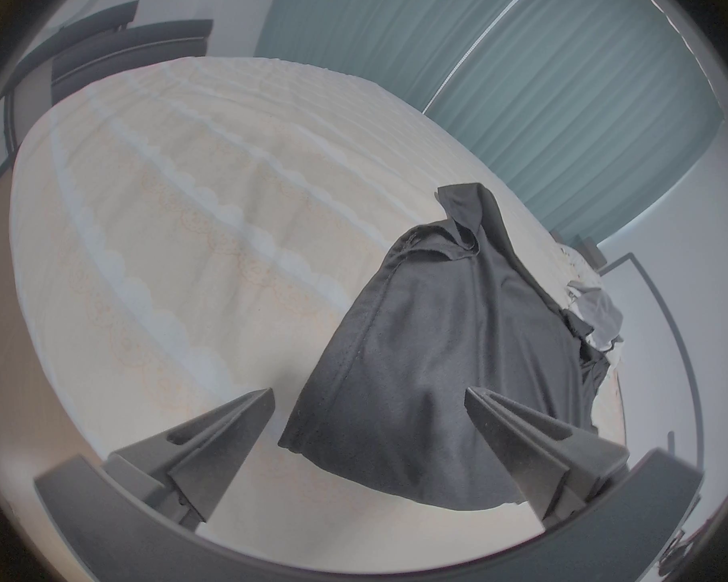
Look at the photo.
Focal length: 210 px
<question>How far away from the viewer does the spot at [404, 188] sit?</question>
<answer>That's 9 inches.</answer>
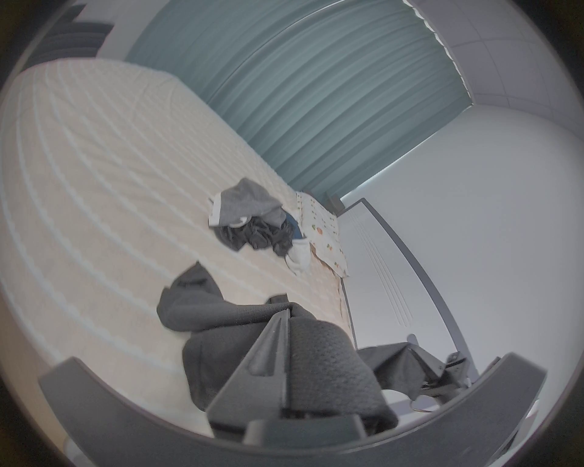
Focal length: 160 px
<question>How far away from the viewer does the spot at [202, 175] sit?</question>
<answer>That's 19 inches.</answer>
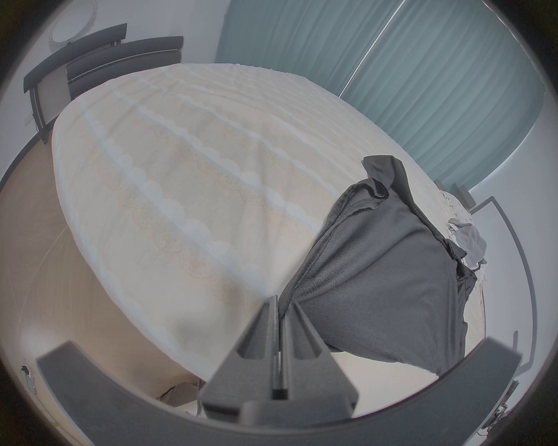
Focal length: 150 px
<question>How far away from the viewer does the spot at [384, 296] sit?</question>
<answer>That's 5 inches.</answer>
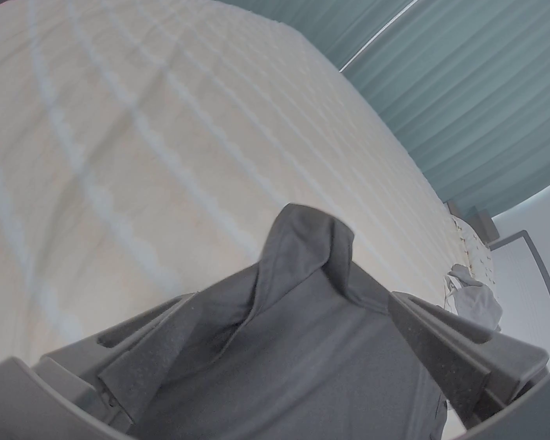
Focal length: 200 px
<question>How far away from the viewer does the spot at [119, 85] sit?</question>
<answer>That's 7 inches.</answer>
